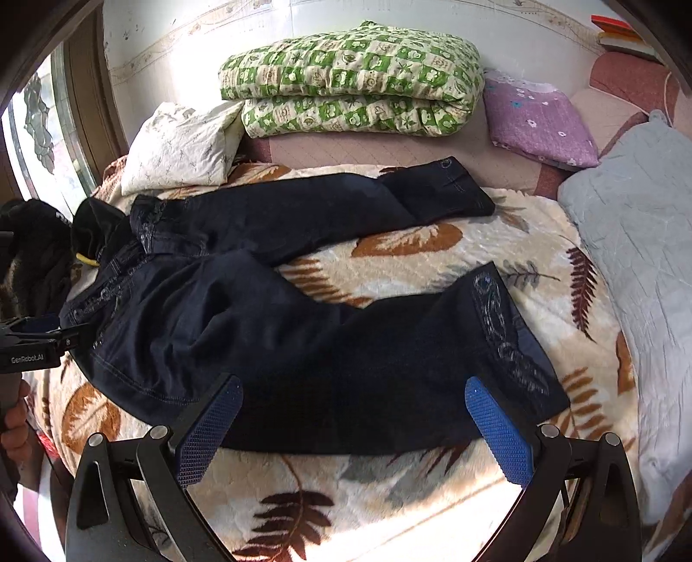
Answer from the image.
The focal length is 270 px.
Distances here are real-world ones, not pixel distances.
* **pixel [360, 516] to pixel [561, 213] straight line:** 59.8 centimeters.
* **far object pixel [213, 225] vs the pants near [302, 346]:** Pixel [213, 225].
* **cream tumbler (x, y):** Not found.
* **pixel [398, 118] depth:** 40.0 centimeters.
